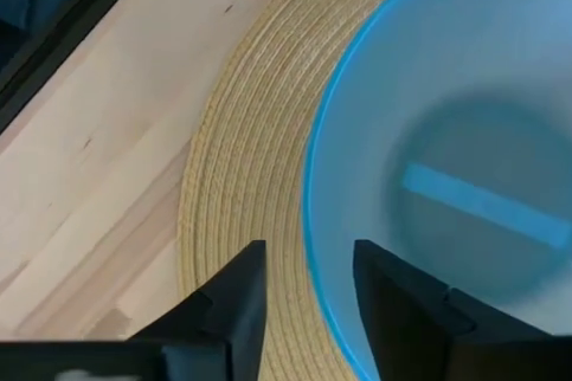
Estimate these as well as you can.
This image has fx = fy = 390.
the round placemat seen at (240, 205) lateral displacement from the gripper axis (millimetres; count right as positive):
-29
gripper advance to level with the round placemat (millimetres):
70
